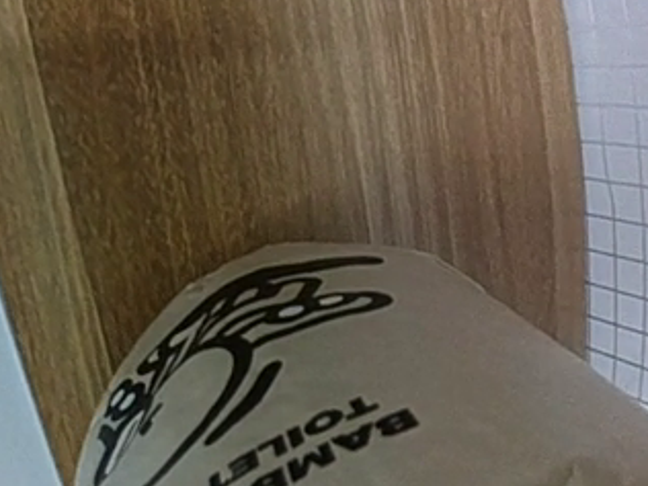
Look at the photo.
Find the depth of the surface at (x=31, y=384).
about 15.1 cm
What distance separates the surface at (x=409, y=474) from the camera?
about 7.2 cm
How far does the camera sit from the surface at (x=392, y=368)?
about 9.2 cm
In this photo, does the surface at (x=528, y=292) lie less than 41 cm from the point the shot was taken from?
yes
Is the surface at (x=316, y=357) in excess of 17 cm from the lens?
no
